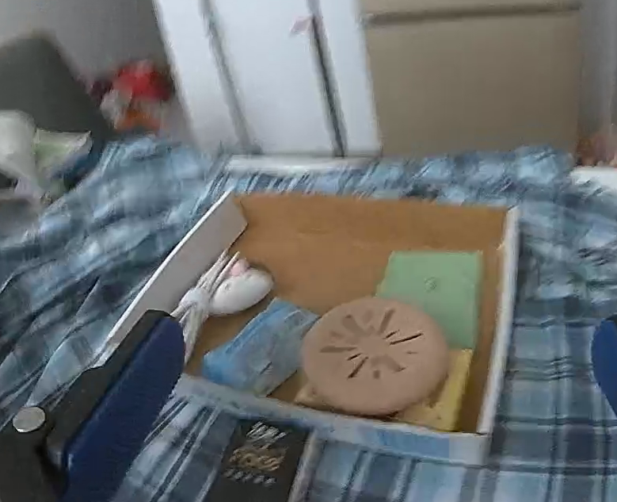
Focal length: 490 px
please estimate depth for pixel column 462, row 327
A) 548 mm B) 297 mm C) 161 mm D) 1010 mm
B)

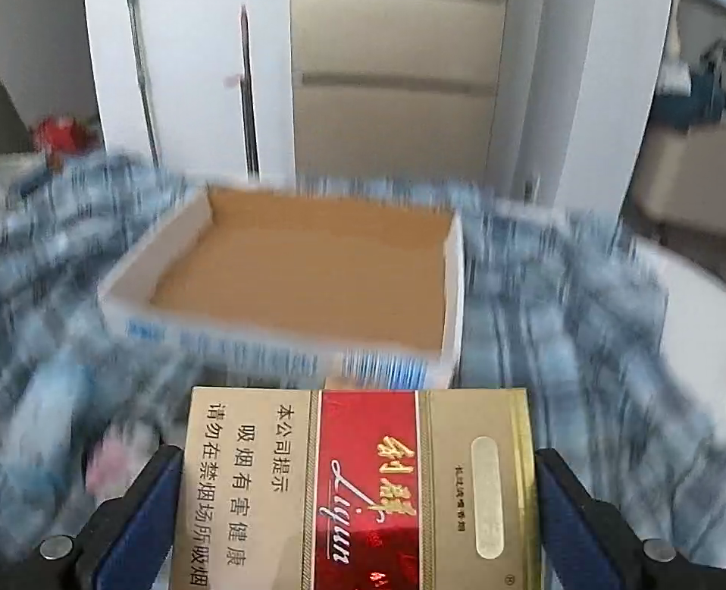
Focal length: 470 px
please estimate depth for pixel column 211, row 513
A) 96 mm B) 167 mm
A)

